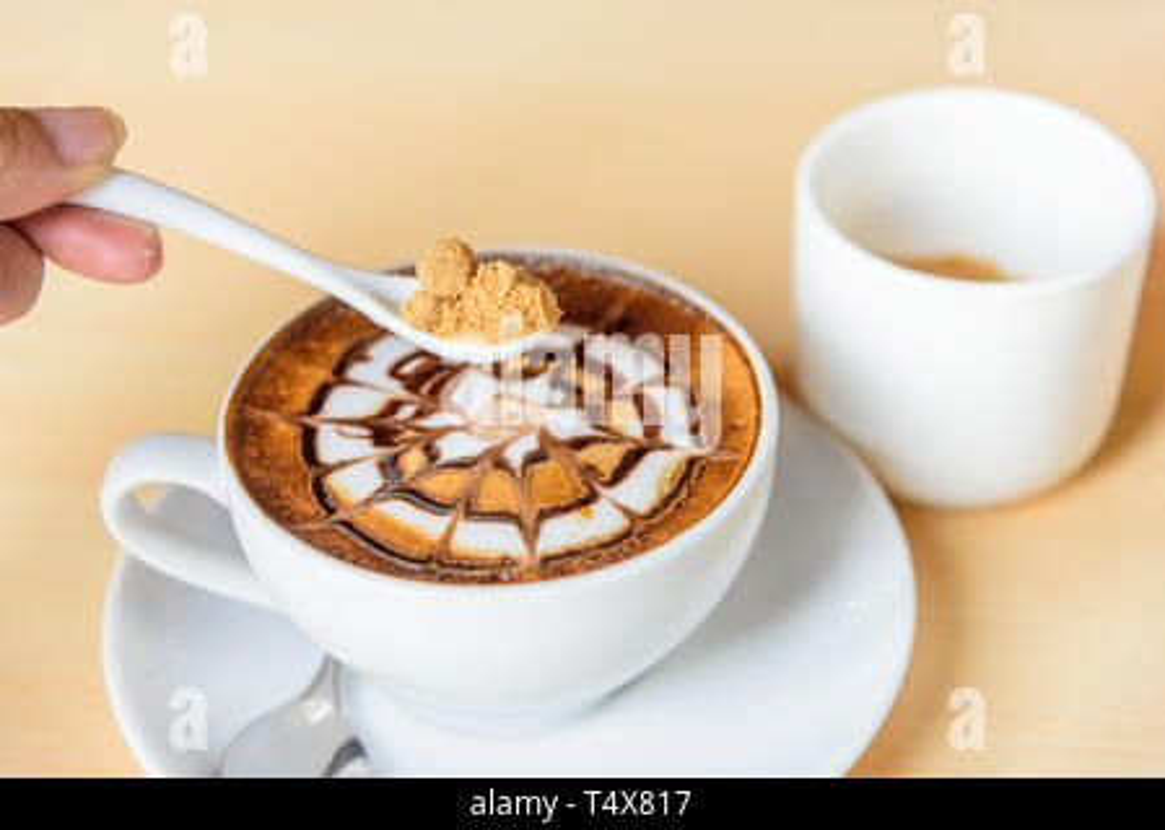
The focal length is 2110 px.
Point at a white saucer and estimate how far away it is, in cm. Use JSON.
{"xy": [662, 722], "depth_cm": 40.6}
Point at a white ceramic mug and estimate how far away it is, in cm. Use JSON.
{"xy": [460, 621], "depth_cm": 36.6}
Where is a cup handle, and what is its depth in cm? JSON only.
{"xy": [162, 535], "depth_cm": 40.9}
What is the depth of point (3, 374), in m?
0.498
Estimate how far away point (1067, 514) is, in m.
0.459
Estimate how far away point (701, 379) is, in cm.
41.2
